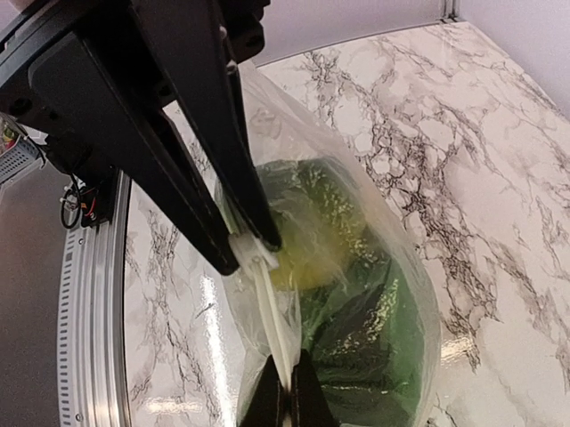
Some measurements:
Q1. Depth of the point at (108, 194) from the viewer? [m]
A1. Roughly 0.450 m.

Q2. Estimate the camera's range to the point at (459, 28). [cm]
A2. Roughly 46.0 cm.

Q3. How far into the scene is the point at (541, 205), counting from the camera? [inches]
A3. Roughly 10.8 in.

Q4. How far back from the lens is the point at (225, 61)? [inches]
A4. Roughly 2.6 in.

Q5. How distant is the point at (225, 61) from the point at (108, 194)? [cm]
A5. Roughly 46.6 cm.

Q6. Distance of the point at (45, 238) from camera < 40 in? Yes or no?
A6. Yes.

